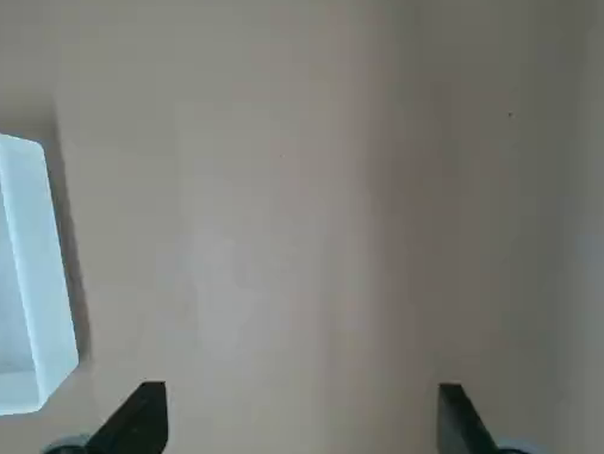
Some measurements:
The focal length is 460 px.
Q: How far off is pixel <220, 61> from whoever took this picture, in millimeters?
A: 588 mm.
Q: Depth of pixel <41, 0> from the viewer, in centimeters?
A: 58.7 cm.
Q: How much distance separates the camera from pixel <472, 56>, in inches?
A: 22.7 in.
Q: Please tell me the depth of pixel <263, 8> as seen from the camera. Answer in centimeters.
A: 57.9 cm.
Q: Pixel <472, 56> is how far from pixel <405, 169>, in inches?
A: 6.5 in.
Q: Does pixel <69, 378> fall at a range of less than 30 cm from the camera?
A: No.
